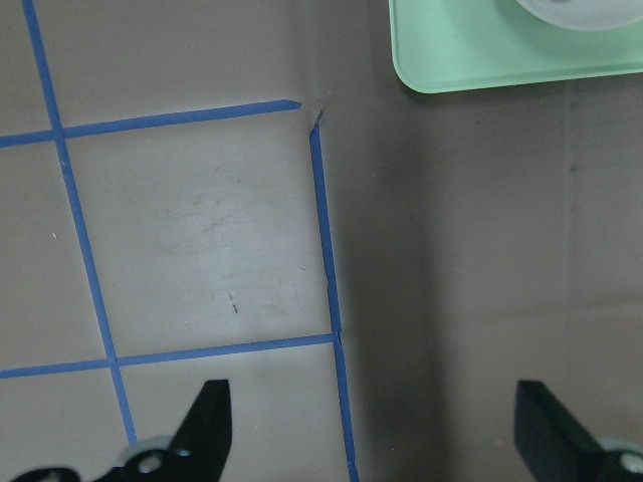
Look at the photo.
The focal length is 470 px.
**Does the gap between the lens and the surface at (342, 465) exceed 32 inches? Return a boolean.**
False

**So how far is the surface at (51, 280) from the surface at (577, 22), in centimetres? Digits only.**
56.6

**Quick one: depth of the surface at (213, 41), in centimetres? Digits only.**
42.7

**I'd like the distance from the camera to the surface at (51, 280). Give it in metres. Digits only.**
0.480

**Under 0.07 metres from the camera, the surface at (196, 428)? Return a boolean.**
False

